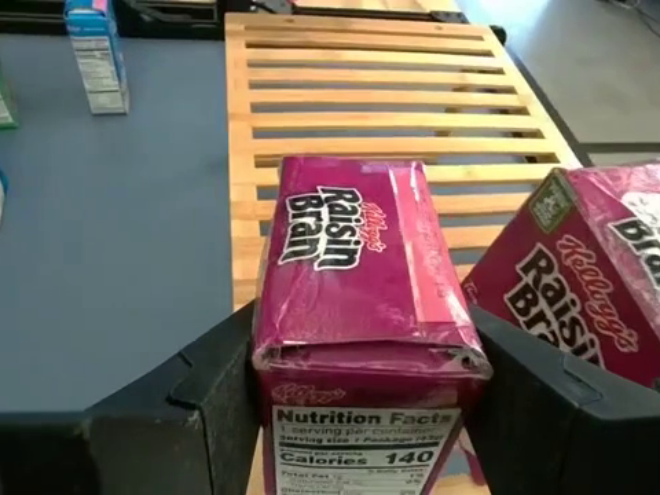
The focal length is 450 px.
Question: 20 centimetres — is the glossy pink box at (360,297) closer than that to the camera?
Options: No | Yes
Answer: Yes

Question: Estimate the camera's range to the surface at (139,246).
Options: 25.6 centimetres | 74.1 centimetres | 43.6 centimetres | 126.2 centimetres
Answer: 43.6 centimetres

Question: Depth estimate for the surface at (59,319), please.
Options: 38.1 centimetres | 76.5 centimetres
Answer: 38.1 centimetres

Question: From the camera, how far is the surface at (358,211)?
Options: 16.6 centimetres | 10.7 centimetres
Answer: 10.7 centimetres

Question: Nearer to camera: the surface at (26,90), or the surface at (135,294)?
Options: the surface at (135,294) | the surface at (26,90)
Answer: the surface at (135,294)

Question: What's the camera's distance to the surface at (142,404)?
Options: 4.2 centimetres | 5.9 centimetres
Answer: 5.9 centimetres

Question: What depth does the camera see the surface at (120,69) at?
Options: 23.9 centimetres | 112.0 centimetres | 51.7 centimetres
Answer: 51.7 centimetres

